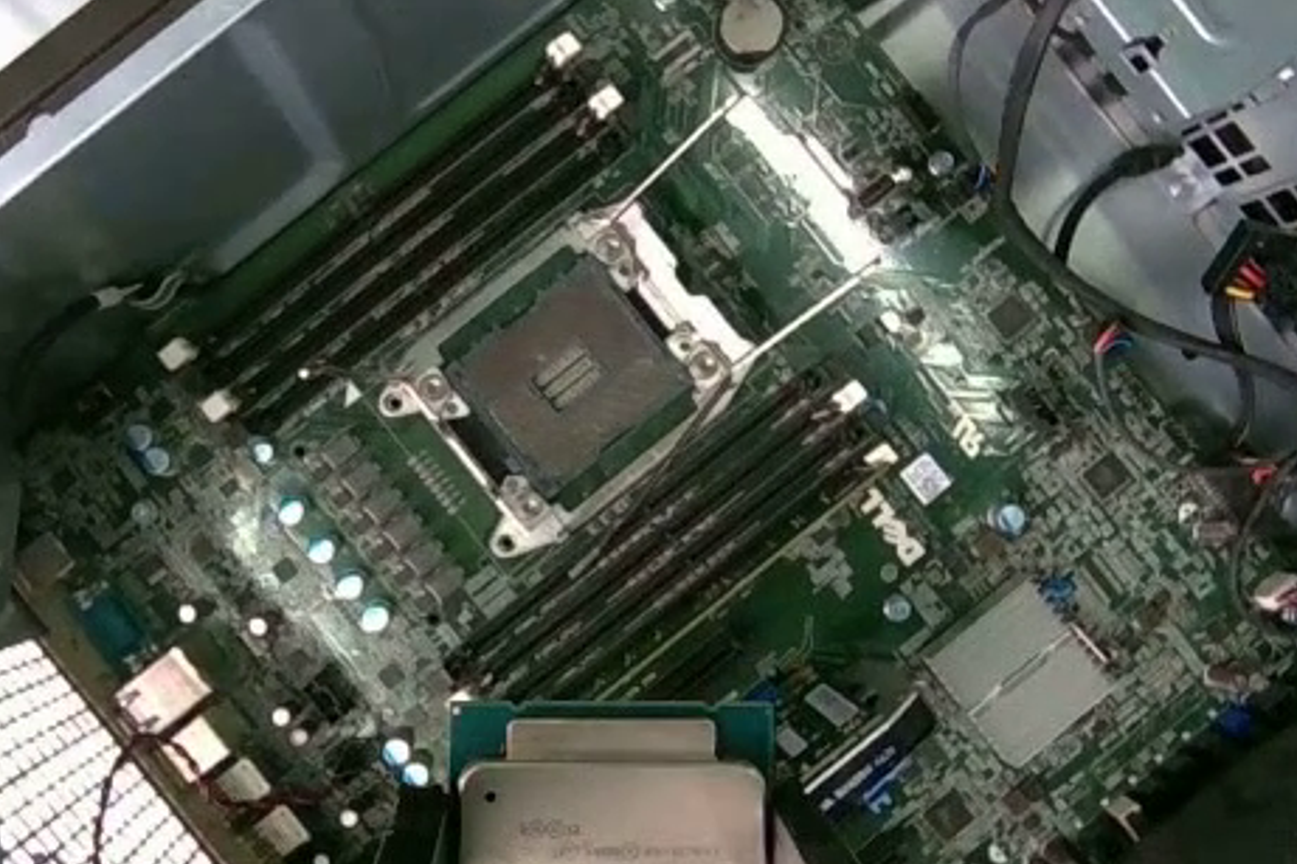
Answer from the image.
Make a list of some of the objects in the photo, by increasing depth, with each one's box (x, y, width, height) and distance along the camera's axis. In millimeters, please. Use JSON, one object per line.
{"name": "black cable", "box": [3, 293, 98, 143], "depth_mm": 291}
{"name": "black cable", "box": [1210, 293, 48, 157], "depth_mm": 334}
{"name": "black memory slot", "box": [447, 380, 369, 295], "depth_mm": 342}
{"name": "black memory slot", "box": [481, 405, 329, 282], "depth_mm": 343}
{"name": "black memory slot", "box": [498, 417, 346, 281], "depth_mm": 343}
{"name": "black memory slot", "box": [239, 132, 380, 290], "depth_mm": 344}
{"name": "black memory slot", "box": [540, 450, 318, 248], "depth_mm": 344}
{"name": "metal CPU socket", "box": [447, 259, 245, 234], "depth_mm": 345}
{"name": "black memory slot", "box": [200, 104, 388, 282], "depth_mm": 346}
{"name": "black memory slot", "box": [205, 79, 361, 276], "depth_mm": 347}
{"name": "black cable", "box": [1052, 144, 132, 121], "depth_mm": 356}

